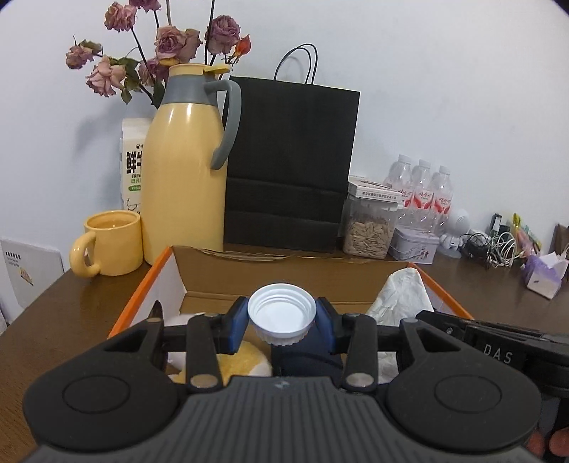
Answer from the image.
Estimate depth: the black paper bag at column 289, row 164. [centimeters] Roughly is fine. 49 centimeters or so.
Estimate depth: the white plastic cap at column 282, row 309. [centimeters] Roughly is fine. 13 centimeters or so.
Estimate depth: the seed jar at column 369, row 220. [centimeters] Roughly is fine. 51 centimeters or so.
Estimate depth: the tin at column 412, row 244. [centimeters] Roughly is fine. 52 centimeters or so.
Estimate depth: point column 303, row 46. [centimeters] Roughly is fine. 49 centimeters or so.
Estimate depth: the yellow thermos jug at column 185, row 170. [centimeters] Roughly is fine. 34 centimeters or so.
